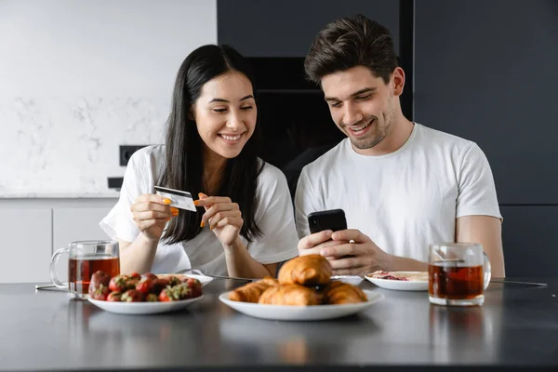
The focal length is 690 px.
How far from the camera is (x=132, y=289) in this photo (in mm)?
1156

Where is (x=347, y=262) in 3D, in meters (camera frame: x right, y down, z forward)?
(0.16, 0.18, 1.64)

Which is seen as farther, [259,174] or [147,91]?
[147,91]

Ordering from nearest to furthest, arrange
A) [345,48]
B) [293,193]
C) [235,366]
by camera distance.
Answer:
[235,366] → [345,48] → [293,193]

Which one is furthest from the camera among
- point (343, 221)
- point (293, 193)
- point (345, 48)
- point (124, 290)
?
point (293, 193)

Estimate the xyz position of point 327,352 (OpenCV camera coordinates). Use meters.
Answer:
(0.06, 0.21, 0.86)

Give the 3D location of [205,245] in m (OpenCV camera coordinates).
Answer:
(-0.22, 0.18, 2.05)

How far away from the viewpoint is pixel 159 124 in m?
3.70

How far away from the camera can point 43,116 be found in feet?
12.1

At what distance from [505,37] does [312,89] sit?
84 cm

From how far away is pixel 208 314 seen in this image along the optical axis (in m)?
1.13

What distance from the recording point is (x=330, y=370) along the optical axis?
78 centimetres

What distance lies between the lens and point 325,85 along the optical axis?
83.0 inches

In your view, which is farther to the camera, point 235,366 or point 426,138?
point 426,138

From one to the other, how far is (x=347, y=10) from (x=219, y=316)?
2113 millimetres

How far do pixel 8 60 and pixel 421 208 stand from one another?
8.44ft

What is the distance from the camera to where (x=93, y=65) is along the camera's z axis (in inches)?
146

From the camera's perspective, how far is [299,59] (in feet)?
9.71

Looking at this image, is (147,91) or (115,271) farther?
(147,91)

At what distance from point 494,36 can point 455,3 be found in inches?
8.5

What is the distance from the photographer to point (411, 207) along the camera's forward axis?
2111 mm

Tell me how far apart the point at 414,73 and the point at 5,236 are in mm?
1979

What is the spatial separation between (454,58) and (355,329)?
2138 mm
